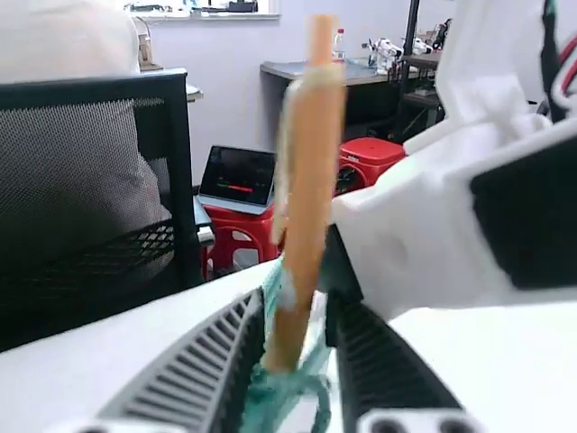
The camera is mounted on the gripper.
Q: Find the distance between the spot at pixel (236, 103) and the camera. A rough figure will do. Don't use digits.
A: Two hundred fifty-six centimetres.
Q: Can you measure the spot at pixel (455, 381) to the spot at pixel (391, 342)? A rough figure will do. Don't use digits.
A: Thirty-one centimetres.
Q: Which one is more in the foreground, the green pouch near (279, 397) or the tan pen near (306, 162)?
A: The tan pen.
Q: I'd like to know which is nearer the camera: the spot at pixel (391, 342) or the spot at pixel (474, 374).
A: The spot at pixel (391, 342).
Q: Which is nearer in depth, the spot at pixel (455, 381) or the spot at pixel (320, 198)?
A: The spot at pixel (320, 198).
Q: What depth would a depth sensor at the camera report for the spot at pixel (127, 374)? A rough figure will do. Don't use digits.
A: Thirty-nine centimetres.
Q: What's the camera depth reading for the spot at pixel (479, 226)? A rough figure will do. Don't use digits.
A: Ten centimetres.
